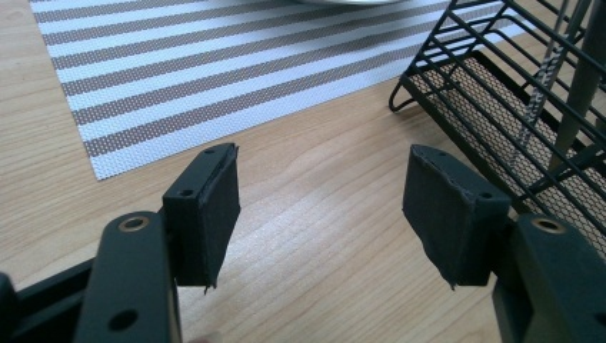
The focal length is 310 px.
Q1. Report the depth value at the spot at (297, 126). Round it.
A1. 0.19 metres

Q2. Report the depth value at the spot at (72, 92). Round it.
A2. 0.17 metres

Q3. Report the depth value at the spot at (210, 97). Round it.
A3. 0.19 metres

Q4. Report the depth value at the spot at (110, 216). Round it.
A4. 0.14 metres

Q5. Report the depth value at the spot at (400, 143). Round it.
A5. 0.21 metres

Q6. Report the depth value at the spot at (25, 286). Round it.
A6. 0.12 metres

